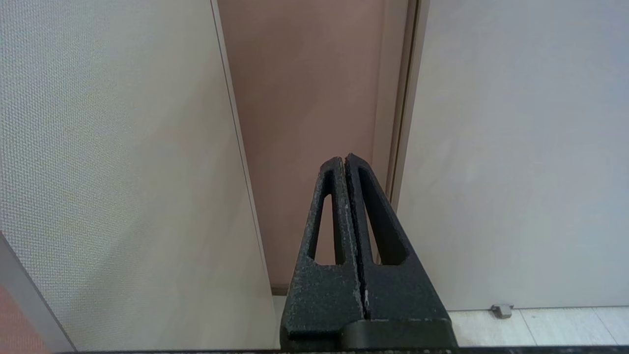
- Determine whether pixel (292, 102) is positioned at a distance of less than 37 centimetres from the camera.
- No
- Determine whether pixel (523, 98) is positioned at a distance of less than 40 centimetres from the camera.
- No
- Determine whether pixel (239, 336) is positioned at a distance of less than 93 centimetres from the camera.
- Yes
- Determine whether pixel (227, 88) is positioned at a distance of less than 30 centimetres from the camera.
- No
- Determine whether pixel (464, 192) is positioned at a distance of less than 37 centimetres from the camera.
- No
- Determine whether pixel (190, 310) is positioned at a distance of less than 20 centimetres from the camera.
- No
